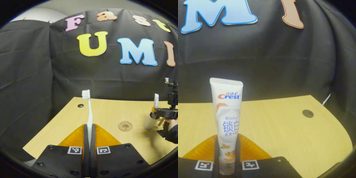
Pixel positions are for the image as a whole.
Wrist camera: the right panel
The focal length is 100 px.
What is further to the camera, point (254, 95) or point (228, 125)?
point (254, 95)

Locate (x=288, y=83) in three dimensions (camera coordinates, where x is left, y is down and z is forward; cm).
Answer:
(-12.1, -3.1, 55.0)

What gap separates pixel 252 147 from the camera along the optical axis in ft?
0.327

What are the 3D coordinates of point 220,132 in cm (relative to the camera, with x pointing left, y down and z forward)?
(4.5, 5.4, 9.0)

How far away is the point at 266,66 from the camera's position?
1.519 ft

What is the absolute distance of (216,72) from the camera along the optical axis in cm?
39.4

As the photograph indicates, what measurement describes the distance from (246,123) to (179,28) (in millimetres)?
576

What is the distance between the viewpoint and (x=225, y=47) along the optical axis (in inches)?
14.48

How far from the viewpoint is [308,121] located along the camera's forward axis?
36.5 centimetres

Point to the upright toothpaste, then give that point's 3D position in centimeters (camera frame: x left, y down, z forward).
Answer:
(227, 110), at (3.8, 2.4, 9.0)

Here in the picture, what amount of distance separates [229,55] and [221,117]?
37.5 centimetres

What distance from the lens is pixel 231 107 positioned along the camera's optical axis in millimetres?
91

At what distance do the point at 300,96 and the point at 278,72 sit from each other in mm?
215

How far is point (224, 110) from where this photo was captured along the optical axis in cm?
8.8

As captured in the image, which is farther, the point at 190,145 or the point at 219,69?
the point at 219,69

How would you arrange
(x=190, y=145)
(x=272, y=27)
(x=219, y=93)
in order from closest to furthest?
(x=219, y=93)
(x=190, y=145)
(x=272, y=27)

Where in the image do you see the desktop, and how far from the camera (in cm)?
(277,126), 32.2 cm

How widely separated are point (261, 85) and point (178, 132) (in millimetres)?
420

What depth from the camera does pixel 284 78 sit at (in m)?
0.527
